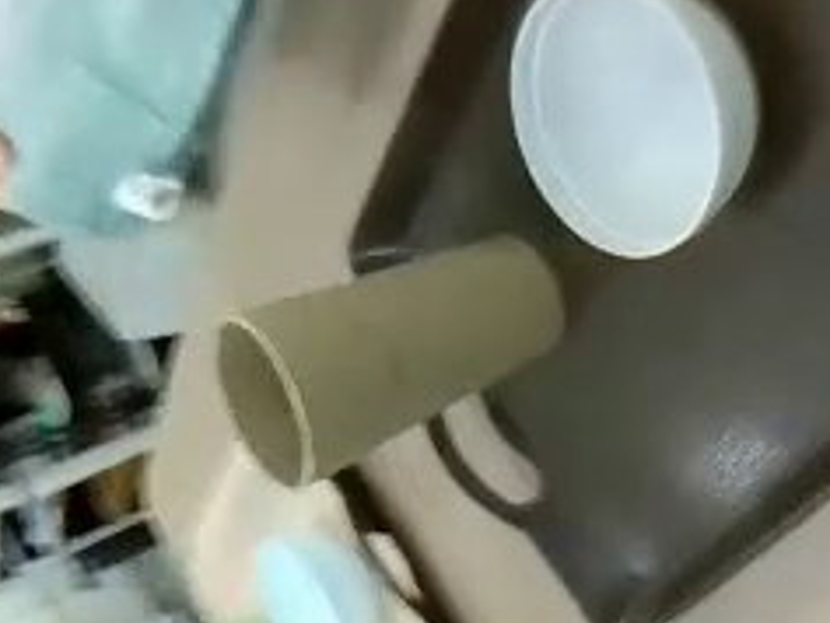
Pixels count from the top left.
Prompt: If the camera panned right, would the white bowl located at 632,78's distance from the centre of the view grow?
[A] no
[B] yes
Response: A

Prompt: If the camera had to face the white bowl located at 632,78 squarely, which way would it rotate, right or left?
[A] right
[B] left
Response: A

